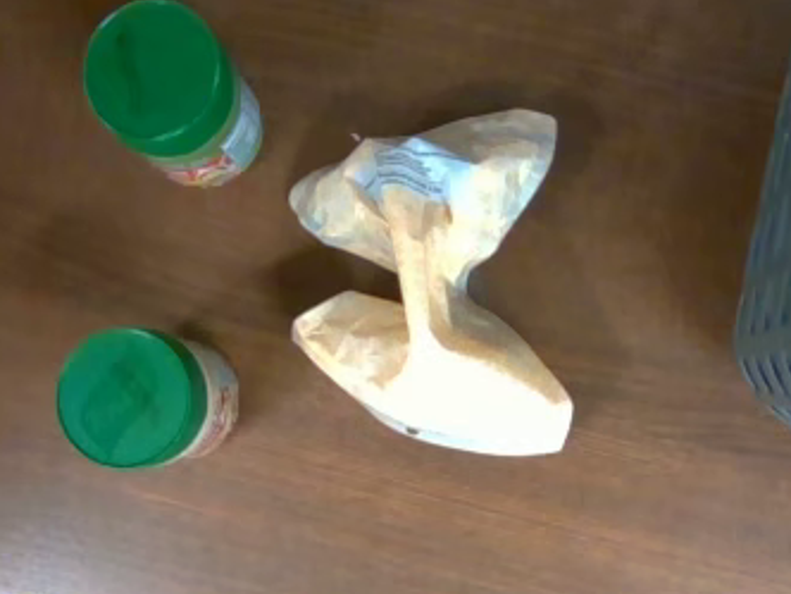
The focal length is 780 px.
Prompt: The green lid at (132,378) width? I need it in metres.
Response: 0.068 m

